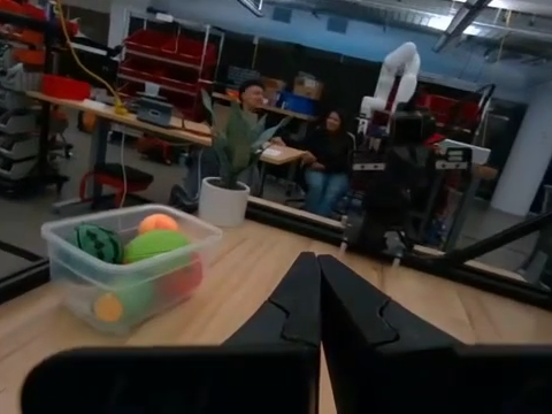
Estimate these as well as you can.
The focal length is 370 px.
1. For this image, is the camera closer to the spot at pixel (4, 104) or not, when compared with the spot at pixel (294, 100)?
yes
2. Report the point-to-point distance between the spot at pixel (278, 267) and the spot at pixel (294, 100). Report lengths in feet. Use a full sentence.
Measured point to point, the spot at pixel (278, 267) and the spot at pixel (294, 100) are 14.1 feet apart.
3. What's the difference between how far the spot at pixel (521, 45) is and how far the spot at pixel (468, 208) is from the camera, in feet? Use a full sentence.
Relative to the spot at pixel (468, 208), the spot at pixel (521, 45) is further back by 7.4 feet.
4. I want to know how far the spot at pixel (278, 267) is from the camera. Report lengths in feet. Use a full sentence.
The spot at pixel (278, 267) is at a depth of 2.0 feet.
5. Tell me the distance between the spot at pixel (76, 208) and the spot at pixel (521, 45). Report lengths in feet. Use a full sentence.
The distance from the spot at pixel (76, 208) to the spot at pixel (521, 45) is 17.3 feet.
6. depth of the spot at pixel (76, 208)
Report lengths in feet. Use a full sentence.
The estimated depth of the spot at pixel (76, 208) from the camera is 9.6 feet.
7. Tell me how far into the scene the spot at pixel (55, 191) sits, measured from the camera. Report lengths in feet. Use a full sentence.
From where the picture was taken, the spot at pixel (55, 191) is about 10.5 feet away.
